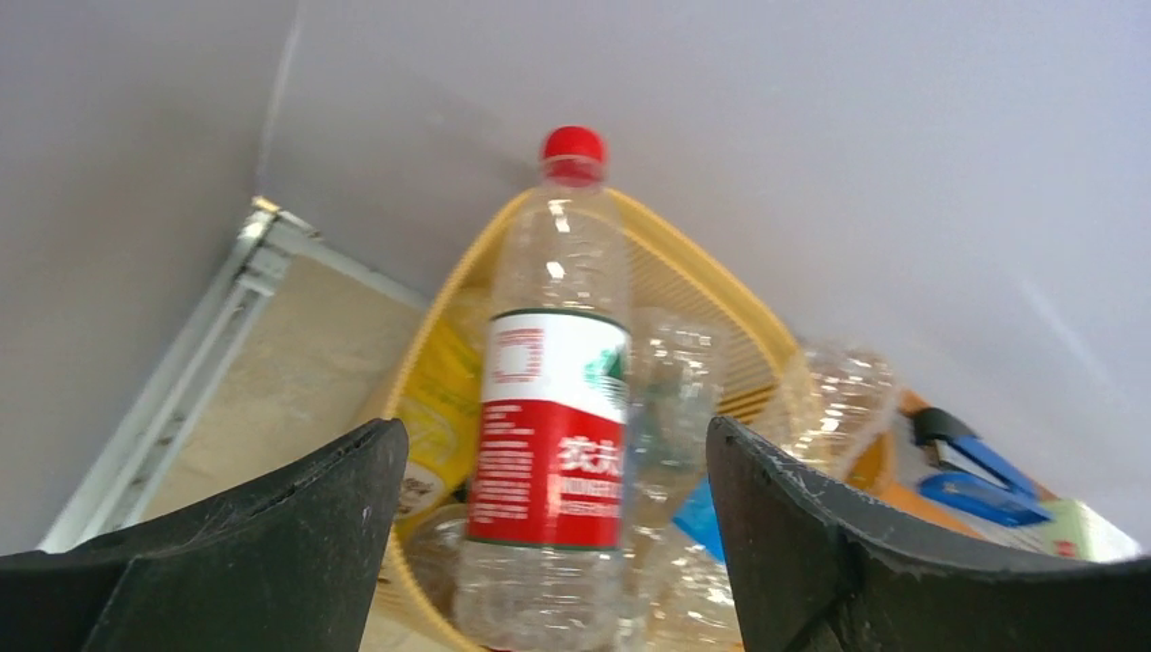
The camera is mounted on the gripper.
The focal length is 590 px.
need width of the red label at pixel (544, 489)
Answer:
Approximately 0.056 metres
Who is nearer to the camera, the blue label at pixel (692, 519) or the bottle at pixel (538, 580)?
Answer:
The bottle
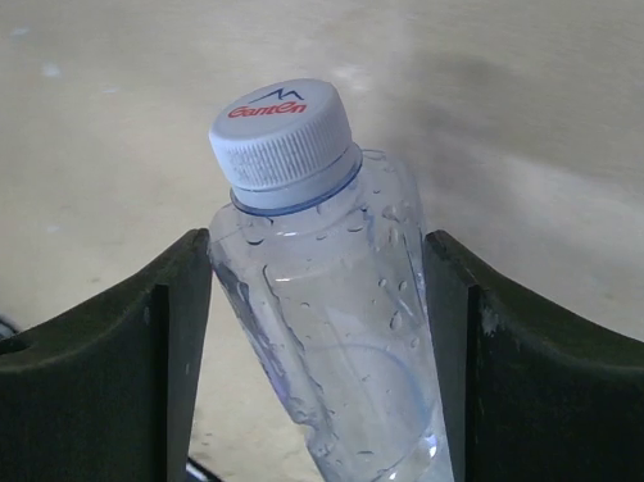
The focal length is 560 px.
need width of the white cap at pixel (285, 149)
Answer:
Approximately 0.029 metres
